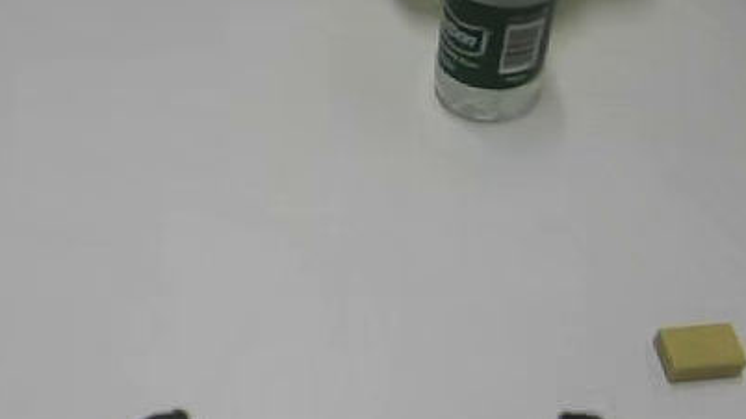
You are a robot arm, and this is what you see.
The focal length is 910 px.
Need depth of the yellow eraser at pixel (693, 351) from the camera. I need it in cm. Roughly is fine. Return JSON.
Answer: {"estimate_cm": 39}
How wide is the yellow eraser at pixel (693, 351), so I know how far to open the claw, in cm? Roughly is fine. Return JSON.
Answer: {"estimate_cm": 2}
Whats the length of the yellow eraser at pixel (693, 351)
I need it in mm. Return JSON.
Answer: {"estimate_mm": 34}
